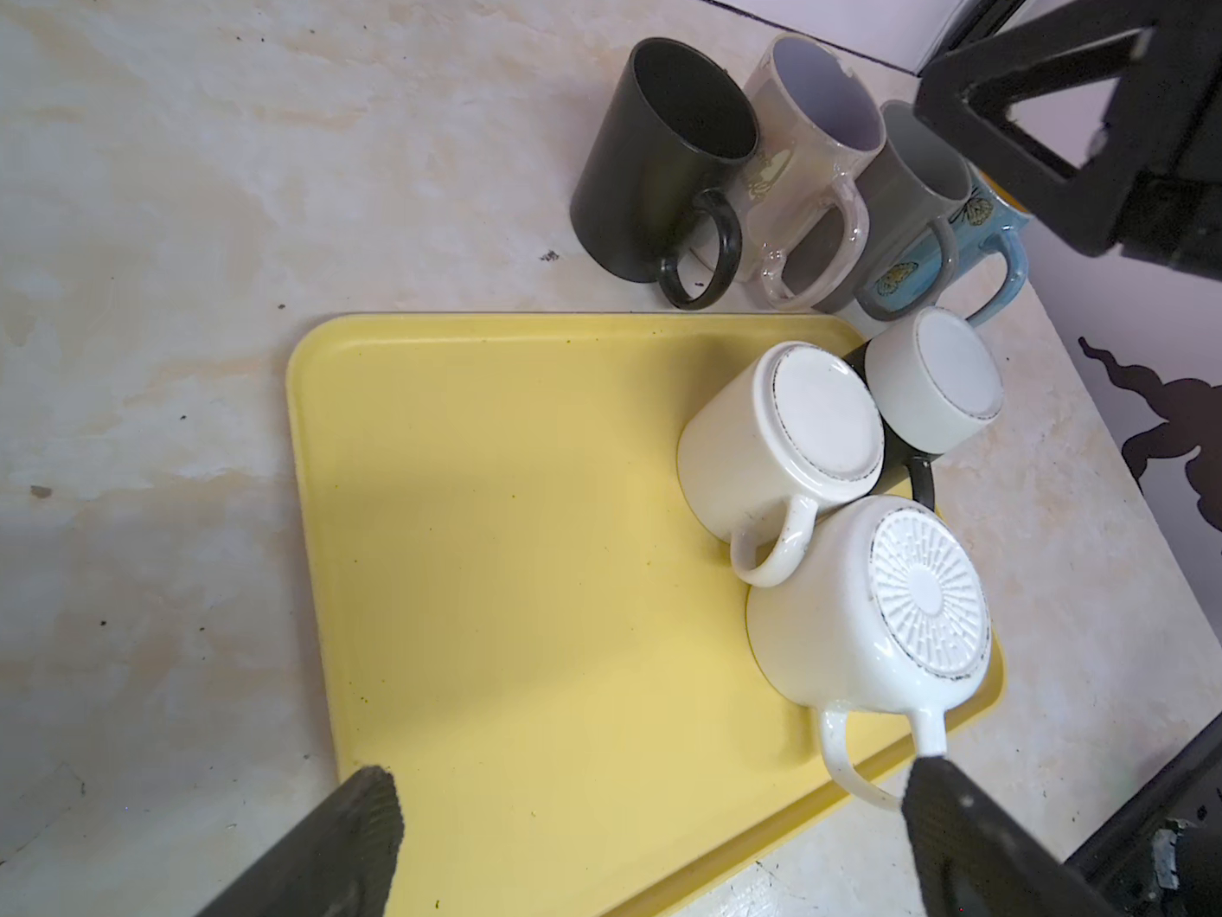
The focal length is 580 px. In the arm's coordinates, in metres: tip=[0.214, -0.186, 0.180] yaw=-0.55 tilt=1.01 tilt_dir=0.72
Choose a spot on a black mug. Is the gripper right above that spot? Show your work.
Black mug: at (677, 140)
Where the gripper would land: (467, 799)
Error right in the image ≈ 0.051 m
Error up in the image ≈ 0.271 m
Image right, in the arm's axes = (cos(yaw), sin(yaw)) = (cos(-0.55), sin(-0.55)) = (0.853, -0.523)
Image up, in the arm's axes = (-sin(yaw), cos(yaw)) = (0.523, 0.853)
Move = error right * image right + error up * image up = 0.051 * (0.853, -0.523) + 0.271 * (0.523, 0.853) = (0.185, 0.204) m
Goal = tip + move = (0.214, -0.186) + (0.185, 0.204) = (0.399, 0.018) m
Length of the move = sqrt(0.185^2 + 0.204^2) = 0.275 m
Lined up (within 0.02 m)? 0.275 >= 0.02, so no
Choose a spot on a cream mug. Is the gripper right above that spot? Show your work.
Cream mug: at (873, 627)
Where the gripper would land: (467, 799)
Error right in the image ≈ 0.142 m
Error up in the image ≈ 0.057 m
Image right, in the arm's axes = (cos(yaw), sin(yaw)) = (cos(-0.55), sin(-0.55)) = (0.853, -0.523)
Image up, in the arm's axes = (-sin(yaw), cos(yaw)) = (0.523, 0.853)
Move = error right * image right + error up * image up = 0.142 * (0.853, -0.523) + 0.057 * (0.523, 0.853) = (0.151, -0.026) m
Goal = tip + move = (0.214, -0.186) + (0.151, -0.026) = (0.365, -0.212) m
Length of the move = sqrt(0.151^2 + (-0.026)^2) = 0.153 m
Lined up (within 0.02 m)? 0.153 >= 0.02, so no
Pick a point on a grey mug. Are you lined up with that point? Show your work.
Grey mug: at (913, 183)
Where the gripper would land: (467, 799)
Error right in the image ≈ 0.207 m
Error up in the image ≈ 0.309 m
Image right, in the arm's axes = (cos(yaw), sin(yaw)) = (cos(-0.55), sin(-0.55)) = (0.853, -0.523)
Image up, in the arm's axes = (-sin(yaw), cos(yaw)) = (0.523, 0.853)
Move = error right * image right + error up * image up = 0.207 * (0.853, -0.523) + 0.309 * (0.523, 0.853) = (0.338, 0.155) m
Goal = tip + move = (0.214, -0.186) + (0.338, 0.155) = (0.552, -0.031) m
Length of the move = sqrt(0.338^2 + 0.155^2) = 0.372 m
Lined up (within 0.02 m)? 0.372 >= 0.02, so no
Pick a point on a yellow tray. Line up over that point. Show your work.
Yellow tray: at (579, 727)
Where the gripper would land: (467, 799)
Error right in the image ≈ 0.045 m
Error up in the image ≈ 0.025 m
Image right, in the arm's axes = (cos(yaw), sin(yaw)) = (cos(-0.55), sin(-0.55)) = (0.853, -0.523)
Image up, in the arm's axes = (-sin(yaw), cos(yaw)) = (0.523, 0.853)
Move = error right * image right + error up * image up = 0.045 * (0.853, -0.523) + 0.025 * (0.523, 0.853) = (0.051, -0.002) m
Goal = tip + move = (0.214, -0.186) + (0.051, -0.002) = (0.265, -0.188) m
Length of the move = sqrt(0.051^2 + (-0.002)^2) = 0.051 m
Already lined up (within 0.02 m)? 0.051 >= 0.02, so no
